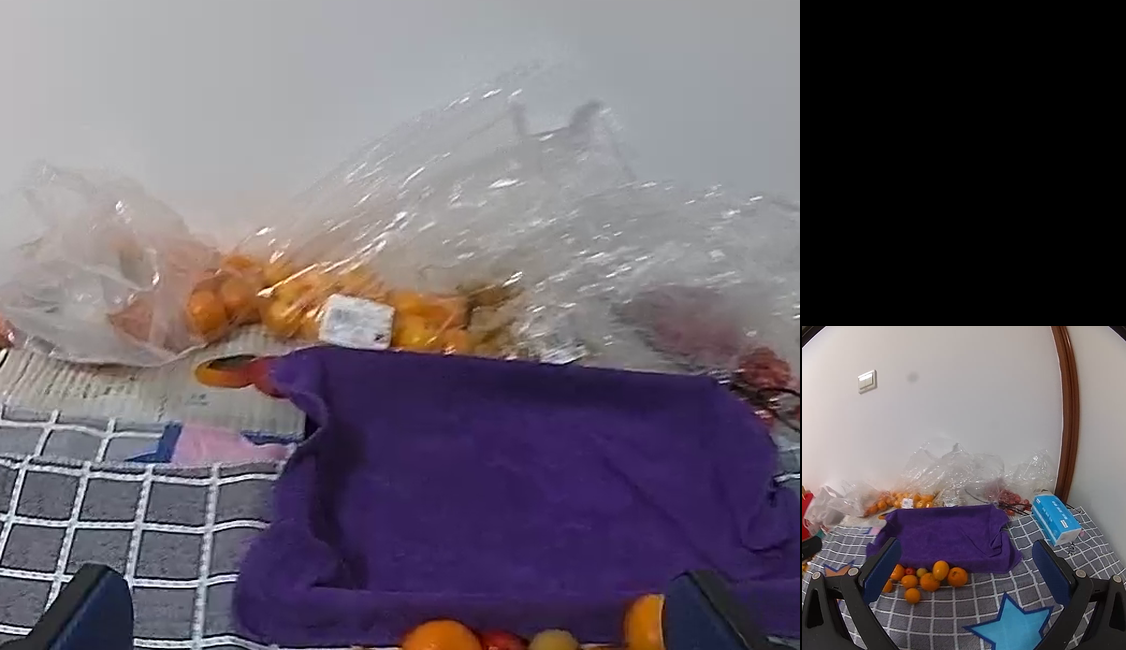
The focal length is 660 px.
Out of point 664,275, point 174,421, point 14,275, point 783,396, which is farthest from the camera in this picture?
point 783,396

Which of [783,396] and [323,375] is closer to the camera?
[323,375]

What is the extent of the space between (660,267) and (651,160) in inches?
5.72

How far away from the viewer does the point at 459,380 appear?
46.8cm

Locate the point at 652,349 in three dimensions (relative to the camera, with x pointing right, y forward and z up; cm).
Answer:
(20.4, 50.6, -1.7)

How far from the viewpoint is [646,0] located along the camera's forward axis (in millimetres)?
486

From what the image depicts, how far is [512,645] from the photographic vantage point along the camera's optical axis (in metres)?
0.297

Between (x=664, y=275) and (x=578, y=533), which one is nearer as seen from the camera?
(x=578, y=533)

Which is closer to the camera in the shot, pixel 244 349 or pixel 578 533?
pixel 578 533

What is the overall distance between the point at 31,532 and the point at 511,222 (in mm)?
410

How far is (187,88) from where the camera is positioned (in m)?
0.502

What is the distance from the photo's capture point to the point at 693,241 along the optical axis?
43.7cm

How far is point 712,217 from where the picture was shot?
1.308 feet

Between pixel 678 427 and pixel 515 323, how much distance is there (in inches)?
6.00

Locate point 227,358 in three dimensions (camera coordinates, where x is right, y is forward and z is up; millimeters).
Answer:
(-131, 492, -25)

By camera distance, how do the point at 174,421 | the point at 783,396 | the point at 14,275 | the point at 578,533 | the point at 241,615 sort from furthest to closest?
the point at 783,396
the point at 174,421
the point at 578,533
the point at 14,275
the point at 241,615

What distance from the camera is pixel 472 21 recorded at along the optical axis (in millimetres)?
493

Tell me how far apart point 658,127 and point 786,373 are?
0.252 m

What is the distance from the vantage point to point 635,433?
47.5 cm

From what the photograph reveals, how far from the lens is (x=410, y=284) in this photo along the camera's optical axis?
1.724 feet

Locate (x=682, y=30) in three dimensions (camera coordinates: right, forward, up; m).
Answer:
(0.243, 0.500, 0.261)

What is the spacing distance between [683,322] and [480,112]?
22.2cm

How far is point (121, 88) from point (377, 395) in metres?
0.332
